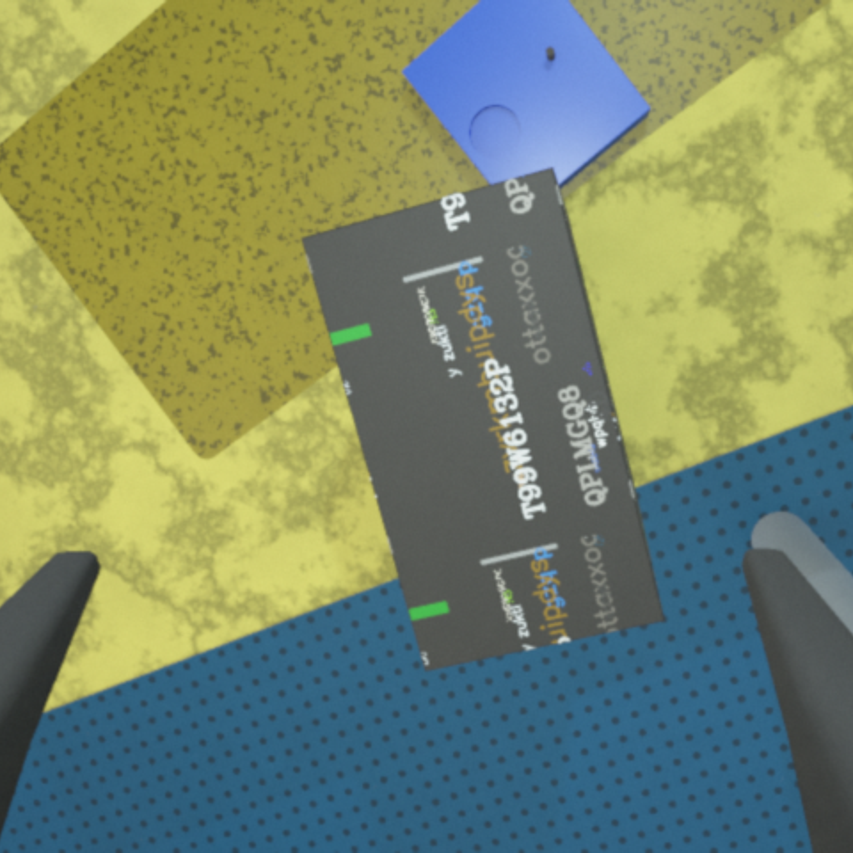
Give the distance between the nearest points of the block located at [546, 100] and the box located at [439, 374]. ~0.005 m.
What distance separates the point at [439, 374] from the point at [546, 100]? ~0.272 m.
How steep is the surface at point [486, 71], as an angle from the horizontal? ~0°.
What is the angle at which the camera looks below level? ~76°.
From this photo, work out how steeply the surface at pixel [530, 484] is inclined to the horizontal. ~0°.
